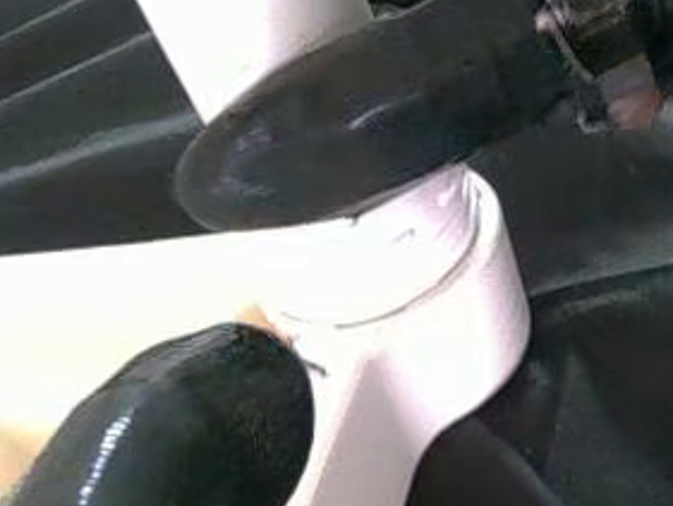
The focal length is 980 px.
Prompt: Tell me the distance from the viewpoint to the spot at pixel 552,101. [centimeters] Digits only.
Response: 15.6

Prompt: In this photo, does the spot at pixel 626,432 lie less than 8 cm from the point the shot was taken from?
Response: Nope.

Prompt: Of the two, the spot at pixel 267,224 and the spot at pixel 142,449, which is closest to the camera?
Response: spot at pixel 142,449

